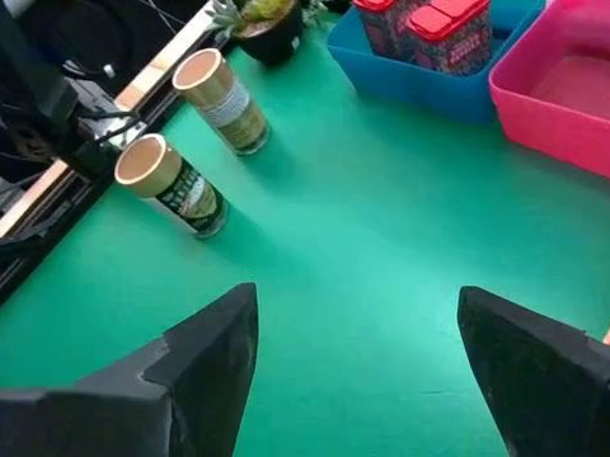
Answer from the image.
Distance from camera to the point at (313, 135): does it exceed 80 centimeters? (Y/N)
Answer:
N.
